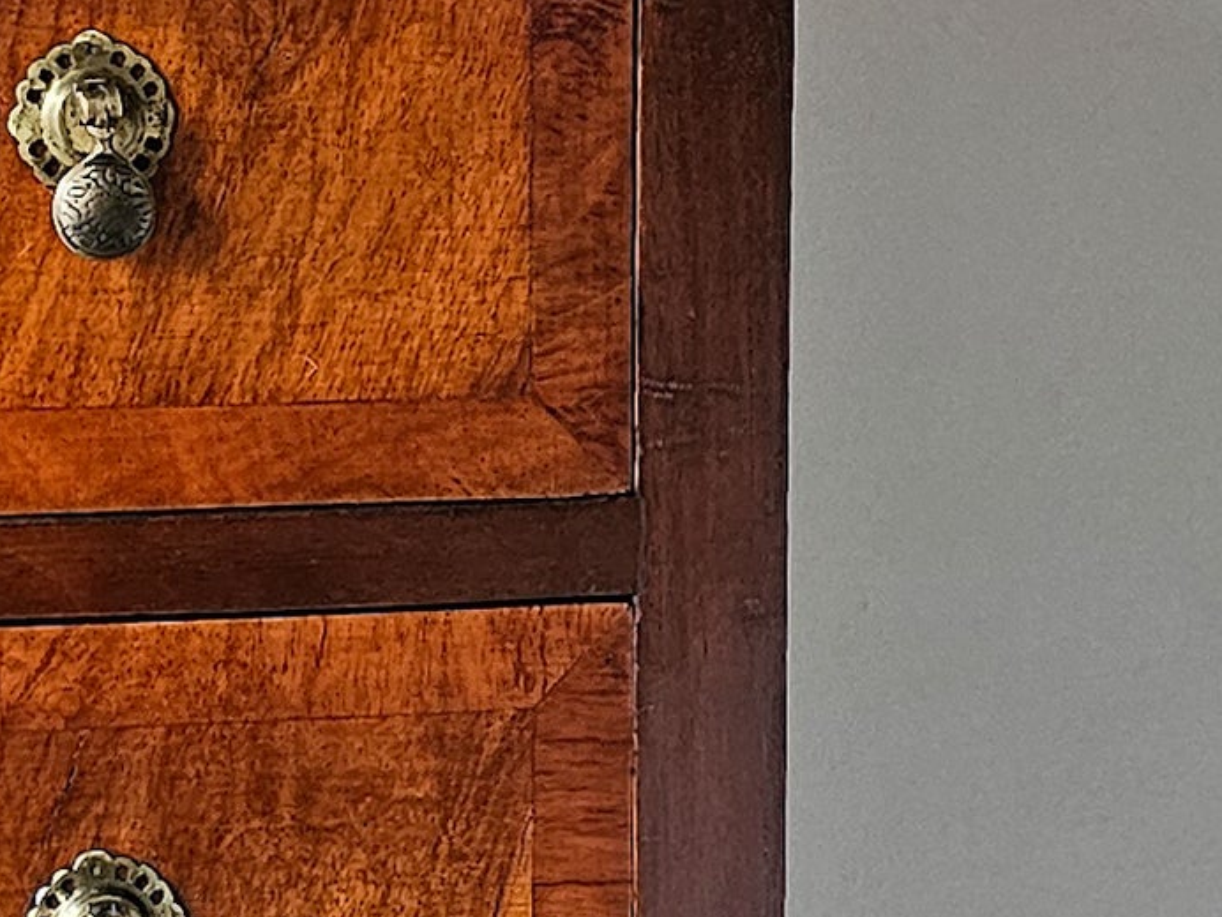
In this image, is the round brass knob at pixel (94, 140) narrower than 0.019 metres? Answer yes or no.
no

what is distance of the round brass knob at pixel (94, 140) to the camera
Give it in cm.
roughly 111.0 centimetres

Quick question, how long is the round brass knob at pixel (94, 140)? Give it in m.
roughly 0.054 metres

